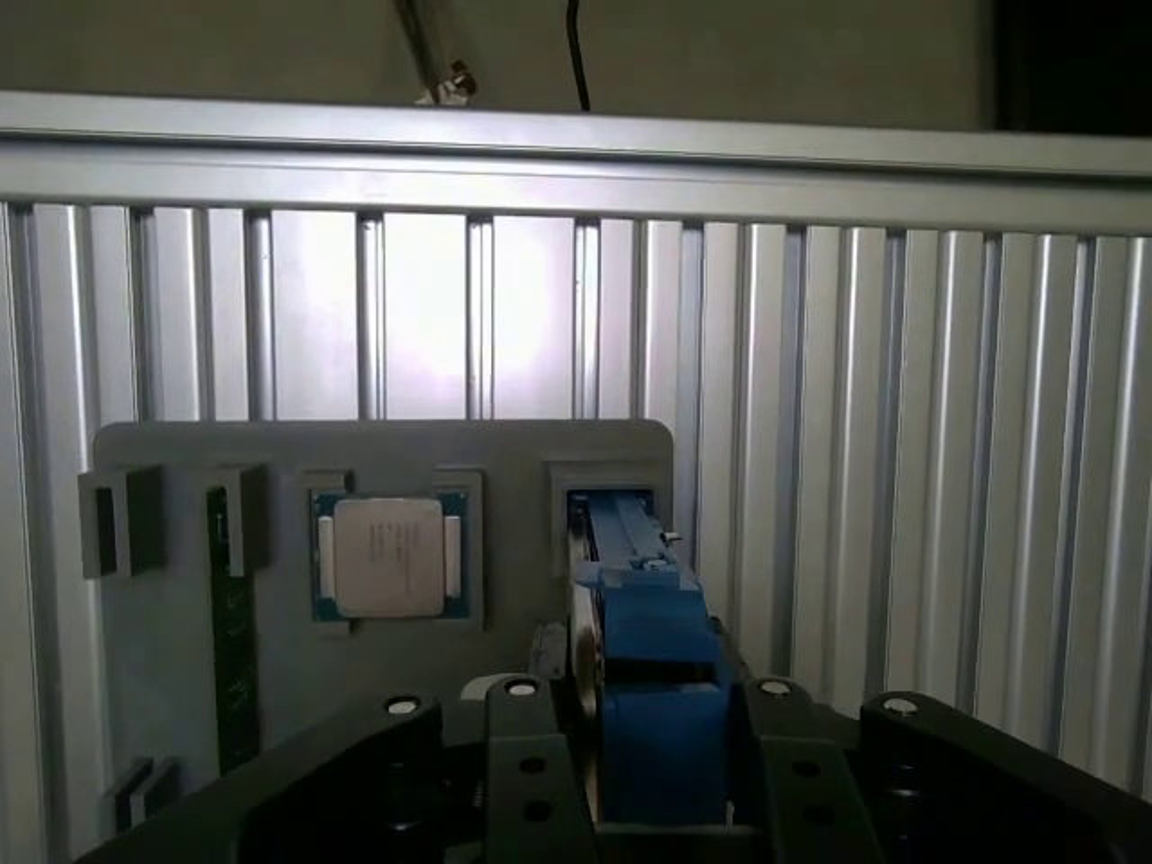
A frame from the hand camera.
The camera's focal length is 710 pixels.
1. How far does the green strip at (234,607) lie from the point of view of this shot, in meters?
roughly 0.25 m
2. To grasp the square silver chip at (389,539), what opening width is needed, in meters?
roughly 0.04 m
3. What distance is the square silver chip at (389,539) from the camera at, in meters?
roughly 0.24 m
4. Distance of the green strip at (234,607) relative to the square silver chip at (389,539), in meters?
roughly 0.06 m
